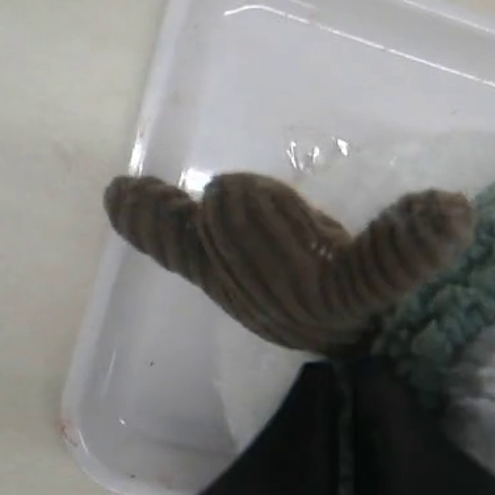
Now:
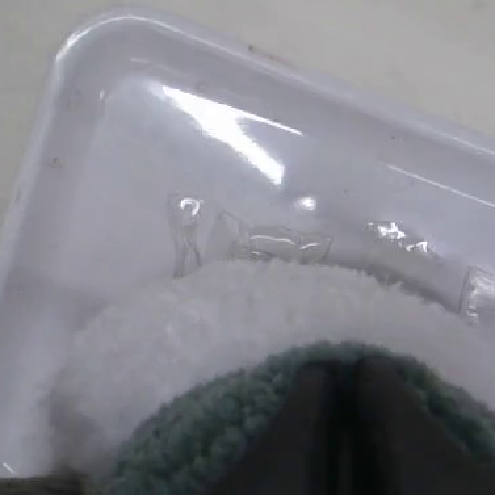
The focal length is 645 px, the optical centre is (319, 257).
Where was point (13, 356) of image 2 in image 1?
[136, 370]
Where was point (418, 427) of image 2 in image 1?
on the gripper
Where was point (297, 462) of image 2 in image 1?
on the gripper
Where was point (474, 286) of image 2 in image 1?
out of view
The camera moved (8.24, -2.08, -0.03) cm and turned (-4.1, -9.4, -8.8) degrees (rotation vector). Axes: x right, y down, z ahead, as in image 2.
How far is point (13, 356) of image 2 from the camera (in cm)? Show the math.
Match in image 1: (136, 370)
Lens distortion: small
Without the rotation = (136, 370) rotated by (4.1, 9.4, 8.8) degrees = (236, 300)
Parallax in x = 236 - 13 = 223 px
Pixels from centre = 236 - 319 = -83 px
Depth = (focal length * move right - pixels from centre * move ahead) / parallax = (645 * 8.24 - (-83) * (-0.03)) / 223 = (5314.8 - 2.49) / 223 = 5312.31 / 223 = 23.8 cm
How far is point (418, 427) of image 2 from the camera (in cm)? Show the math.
Match in image 1: it moves with the camera, so can't triangulate
Estimated depth: about 8.9 cm
